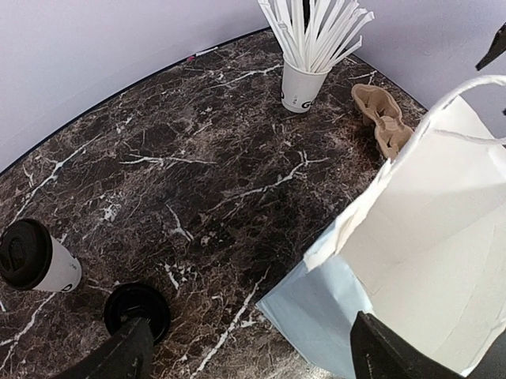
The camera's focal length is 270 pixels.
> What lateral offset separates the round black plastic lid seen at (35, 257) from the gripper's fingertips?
235 mm left.
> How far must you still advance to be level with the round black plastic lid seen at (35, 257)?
116 mm.
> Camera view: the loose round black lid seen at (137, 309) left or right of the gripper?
Left.
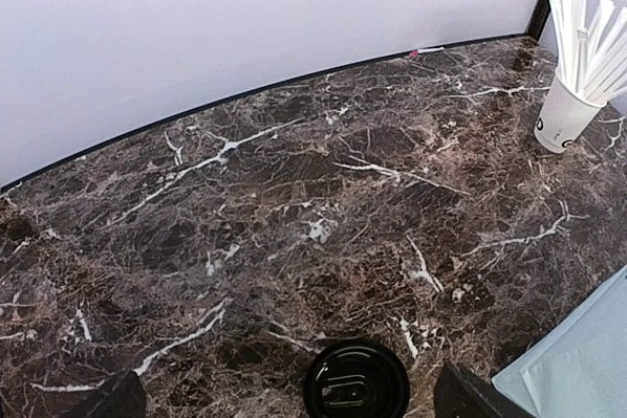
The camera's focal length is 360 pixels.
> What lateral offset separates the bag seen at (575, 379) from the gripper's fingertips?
297 mm right.
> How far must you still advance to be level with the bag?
96 mm.
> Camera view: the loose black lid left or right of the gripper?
Right.
